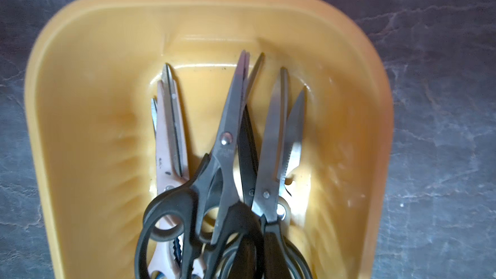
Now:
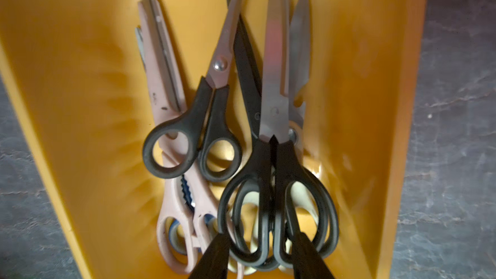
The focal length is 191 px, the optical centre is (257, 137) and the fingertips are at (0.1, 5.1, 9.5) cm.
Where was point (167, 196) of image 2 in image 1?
[158, 252]
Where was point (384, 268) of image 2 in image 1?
out of view
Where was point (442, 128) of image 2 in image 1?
[412, 217]
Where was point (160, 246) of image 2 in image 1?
out of view
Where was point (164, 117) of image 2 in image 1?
[166, 181]
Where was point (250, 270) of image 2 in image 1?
out of view
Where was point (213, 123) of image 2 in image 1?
[211, 196]
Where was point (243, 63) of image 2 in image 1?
[243, 140]
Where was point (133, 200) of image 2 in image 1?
[125, 254]
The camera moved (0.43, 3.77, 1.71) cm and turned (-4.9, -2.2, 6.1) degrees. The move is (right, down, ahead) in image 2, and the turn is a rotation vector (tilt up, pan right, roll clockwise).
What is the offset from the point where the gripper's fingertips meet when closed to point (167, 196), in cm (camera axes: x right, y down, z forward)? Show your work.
In image 1: (158, 252)
Lens distortion: small, but non-square pixels can throw off triangulation
Depth ≈ 14.5 cm
Right of the camera ≈ -6.9 cm
Down from the camera ≈ 4.2 cm
Offset = (right, down, depth) - fingertips = (-6.9, 4.2, 14.5) - (0.1, 5.1, 9.5) = (-7.0, -0.9, 5.0) cm
Would closing now pinch that exact spot? no
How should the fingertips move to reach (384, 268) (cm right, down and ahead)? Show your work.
In image 1: out of view, so can't triangulate
Depth ≈ 8.7 cm
Right of the camera ≈ 5.8 cm
Down from the camera ≈ 5.5 cm
Offset = (right, down, depth) - fingertips = (5.8, 5.5, 8.7) - (0.1, 5.1, 9.5) = (5.7, 0.4, -0.8) cm
Would closing now pinch that exact spot? no
